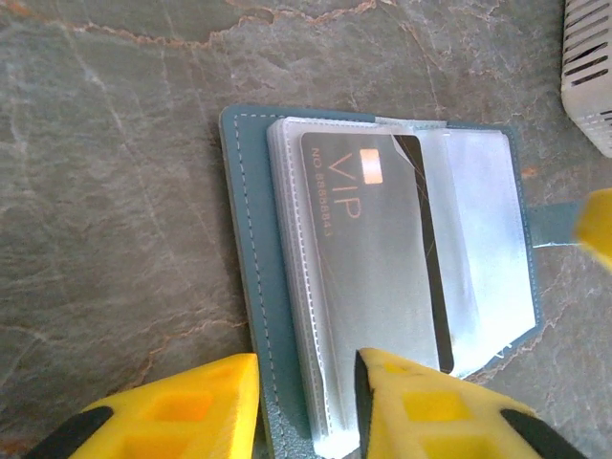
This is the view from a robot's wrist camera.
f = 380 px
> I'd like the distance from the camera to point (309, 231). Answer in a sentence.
From the viewpoint of this photo, point (309, 231) is 10.2 cm away.
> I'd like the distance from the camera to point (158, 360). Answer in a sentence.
From the viewpoint of this photo, point (158, 360) is 8.9 cm away.
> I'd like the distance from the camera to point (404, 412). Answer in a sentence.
From the viewpoint of this photo, point (404, 412) is 6.4 cm away.
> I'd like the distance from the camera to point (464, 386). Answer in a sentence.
From the viewpoint of this photo, point (464, 386) is 7.0 cm away.
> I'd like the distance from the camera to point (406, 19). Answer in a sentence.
From the viewpoint of this photo, point (406, 19) is 15.8 cm away.
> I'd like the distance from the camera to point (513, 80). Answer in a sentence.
From the viewpoint of this photo, point (513, 80) is 20.7 cm away.
